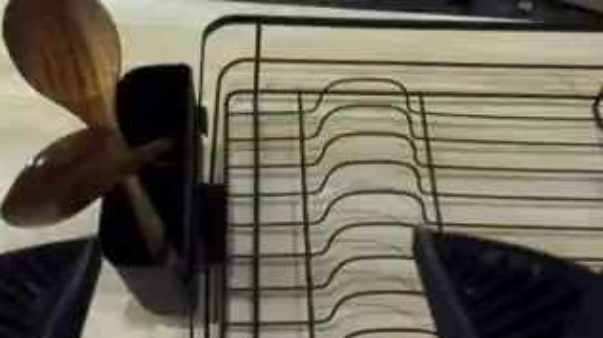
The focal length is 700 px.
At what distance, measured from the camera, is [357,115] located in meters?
0.634

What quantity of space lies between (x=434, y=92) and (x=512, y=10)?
4.551 ft

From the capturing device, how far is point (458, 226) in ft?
1.894

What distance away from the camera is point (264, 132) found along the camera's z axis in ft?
2.018

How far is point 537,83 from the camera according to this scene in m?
0.668

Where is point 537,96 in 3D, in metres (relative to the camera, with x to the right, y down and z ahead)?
(0.213, -0.066, 0.661)

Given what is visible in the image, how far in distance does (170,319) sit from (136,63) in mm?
251

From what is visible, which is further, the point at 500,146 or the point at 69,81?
the point at 500,146

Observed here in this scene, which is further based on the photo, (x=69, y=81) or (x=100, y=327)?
(x=100, y=327)

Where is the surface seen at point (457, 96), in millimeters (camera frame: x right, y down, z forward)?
(140, -66, 654)

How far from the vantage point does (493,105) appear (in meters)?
0.651

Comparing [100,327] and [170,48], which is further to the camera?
[170,48]

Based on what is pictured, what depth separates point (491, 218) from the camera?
58.6 cm

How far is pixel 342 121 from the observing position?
63.0cm

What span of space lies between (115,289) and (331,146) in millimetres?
220

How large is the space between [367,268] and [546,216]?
0.511 ft

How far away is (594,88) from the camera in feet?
2.205
